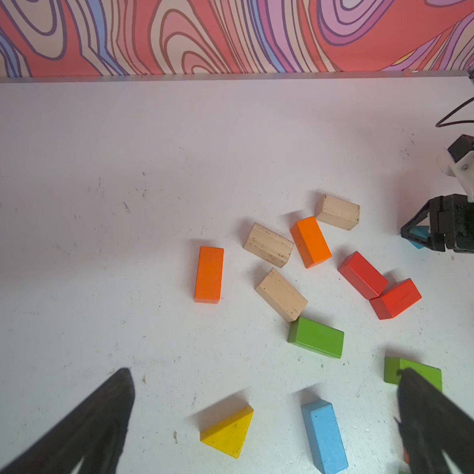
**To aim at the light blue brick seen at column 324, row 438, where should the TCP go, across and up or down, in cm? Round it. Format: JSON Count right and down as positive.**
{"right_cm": 7, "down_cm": 22}

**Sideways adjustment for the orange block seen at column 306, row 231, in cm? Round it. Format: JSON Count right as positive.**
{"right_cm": 6}

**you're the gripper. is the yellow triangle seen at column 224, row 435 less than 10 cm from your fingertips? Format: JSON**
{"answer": false}

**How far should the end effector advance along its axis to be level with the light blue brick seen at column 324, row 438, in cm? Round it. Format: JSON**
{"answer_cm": 10}

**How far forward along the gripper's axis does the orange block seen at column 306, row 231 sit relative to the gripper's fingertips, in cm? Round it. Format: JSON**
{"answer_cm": 27}

